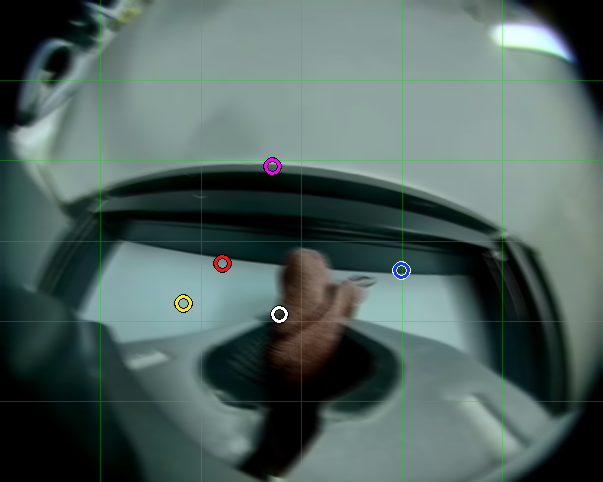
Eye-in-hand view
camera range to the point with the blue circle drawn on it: 18.2 centimeters
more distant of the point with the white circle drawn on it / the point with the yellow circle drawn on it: the point with the yellow circle drawn on it
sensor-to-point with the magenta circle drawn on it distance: 16.7 centimeters
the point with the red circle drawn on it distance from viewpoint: 17.5 centimeters
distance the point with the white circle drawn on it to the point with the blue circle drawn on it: 18.9 centimeters
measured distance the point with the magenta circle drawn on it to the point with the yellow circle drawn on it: 20.3 centimeters
